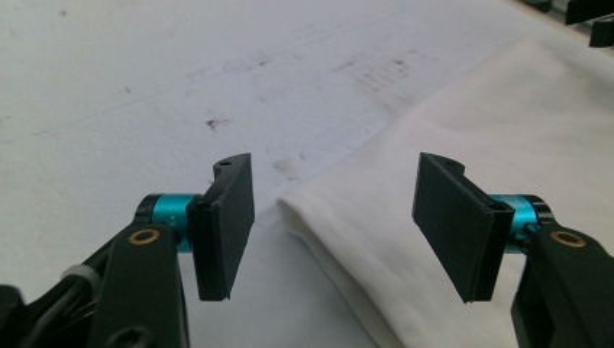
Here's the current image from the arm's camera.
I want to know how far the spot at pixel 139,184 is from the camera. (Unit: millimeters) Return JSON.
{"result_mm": 157}

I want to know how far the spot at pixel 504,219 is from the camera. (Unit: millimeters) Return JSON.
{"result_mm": 73}

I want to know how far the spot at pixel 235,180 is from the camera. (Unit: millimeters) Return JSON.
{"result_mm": 88}

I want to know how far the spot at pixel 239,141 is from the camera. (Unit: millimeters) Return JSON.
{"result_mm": 188}

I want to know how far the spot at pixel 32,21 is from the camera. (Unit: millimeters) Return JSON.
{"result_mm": 219}

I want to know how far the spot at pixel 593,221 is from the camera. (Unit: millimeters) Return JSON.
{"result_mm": 204}

